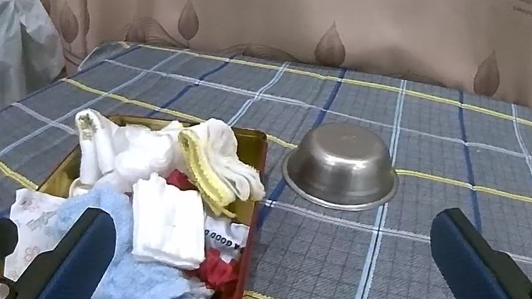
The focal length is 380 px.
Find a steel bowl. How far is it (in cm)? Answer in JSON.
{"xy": [341, 165], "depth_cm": 35.7}
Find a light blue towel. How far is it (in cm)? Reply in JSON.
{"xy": [144, 291], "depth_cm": 19.1}
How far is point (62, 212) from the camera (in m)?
0.212
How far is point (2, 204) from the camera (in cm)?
28.6
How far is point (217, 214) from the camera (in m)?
0.260
